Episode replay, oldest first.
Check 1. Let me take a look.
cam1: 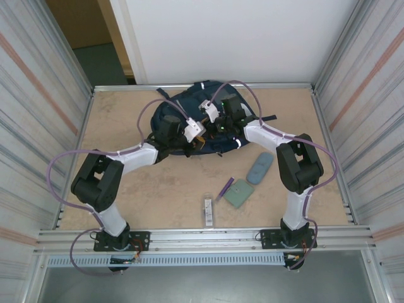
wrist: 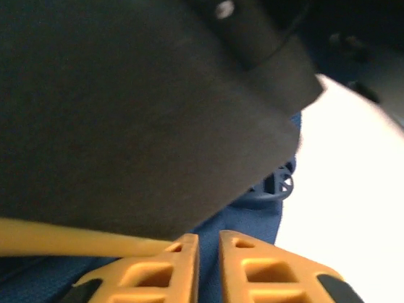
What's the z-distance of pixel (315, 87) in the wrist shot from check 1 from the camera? 5.4 cm
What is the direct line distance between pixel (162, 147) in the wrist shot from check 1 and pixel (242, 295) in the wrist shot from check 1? 3.8 cm
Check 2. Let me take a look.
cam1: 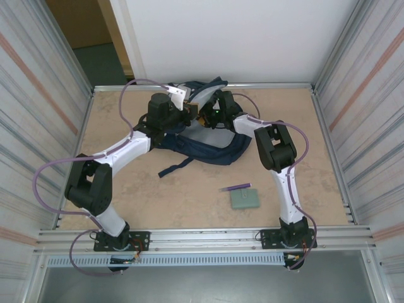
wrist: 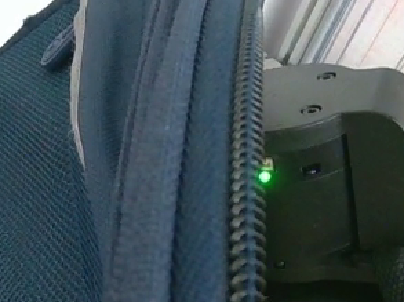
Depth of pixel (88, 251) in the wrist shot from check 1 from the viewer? 4.6 cm
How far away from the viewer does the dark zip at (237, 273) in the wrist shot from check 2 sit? 6.7 cm
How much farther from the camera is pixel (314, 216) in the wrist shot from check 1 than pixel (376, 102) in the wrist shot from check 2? 5.6 cm
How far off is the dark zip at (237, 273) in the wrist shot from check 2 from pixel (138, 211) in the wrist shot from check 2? 1.5 cm
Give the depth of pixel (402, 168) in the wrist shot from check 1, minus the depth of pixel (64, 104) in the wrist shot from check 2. 7.2 cm
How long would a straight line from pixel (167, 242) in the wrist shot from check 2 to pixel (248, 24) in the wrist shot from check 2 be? 4.3 cm
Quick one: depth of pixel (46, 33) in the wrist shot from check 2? 17.4 cm
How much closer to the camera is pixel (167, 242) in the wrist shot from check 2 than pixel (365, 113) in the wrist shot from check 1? 18.8 cm
